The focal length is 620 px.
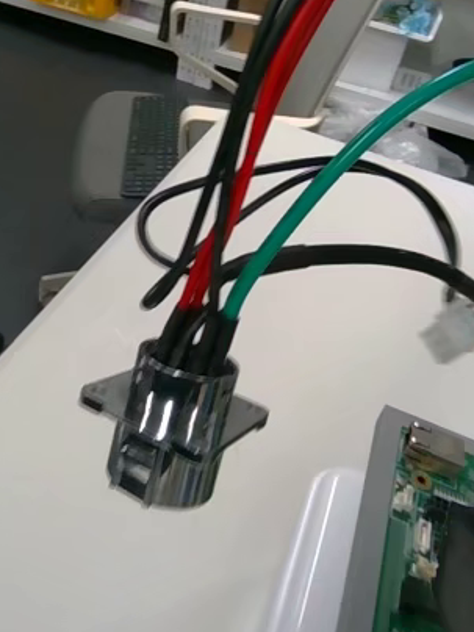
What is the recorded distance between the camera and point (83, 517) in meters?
0.403

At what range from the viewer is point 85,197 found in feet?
3.682

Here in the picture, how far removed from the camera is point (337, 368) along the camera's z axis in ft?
1.791

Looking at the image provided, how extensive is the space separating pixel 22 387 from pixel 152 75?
2.334m

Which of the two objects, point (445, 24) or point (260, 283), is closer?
point (260, 283)

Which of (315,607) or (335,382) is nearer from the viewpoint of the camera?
(315,607)

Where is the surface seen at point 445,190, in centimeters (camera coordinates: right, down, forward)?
(27.4, -16.8, 82.1)

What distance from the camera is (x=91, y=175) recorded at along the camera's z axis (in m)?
1.156

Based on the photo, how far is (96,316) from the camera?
0.534 metres

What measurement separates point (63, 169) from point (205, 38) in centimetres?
90.4

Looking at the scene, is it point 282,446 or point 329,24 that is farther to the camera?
point 329,24

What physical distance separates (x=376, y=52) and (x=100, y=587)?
2.254 meters

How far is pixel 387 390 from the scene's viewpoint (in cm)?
53.8

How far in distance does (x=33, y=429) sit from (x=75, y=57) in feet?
8.118

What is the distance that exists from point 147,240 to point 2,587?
35.9cm

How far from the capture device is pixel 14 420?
0.443 meters

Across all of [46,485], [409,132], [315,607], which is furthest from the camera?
[409,132]

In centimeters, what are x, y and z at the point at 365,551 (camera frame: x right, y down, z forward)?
(5.4, 9.9, 27.7)

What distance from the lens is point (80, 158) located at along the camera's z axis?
3.899ft

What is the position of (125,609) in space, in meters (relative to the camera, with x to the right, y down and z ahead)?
(-0.065, 0.170, 0.370)

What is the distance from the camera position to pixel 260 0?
7.329 ft

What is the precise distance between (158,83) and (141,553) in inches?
93.39

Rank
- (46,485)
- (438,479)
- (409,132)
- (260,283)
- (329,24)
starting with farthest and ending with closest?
(409,132), (329,24), (260,283), (46,485), (438,479)
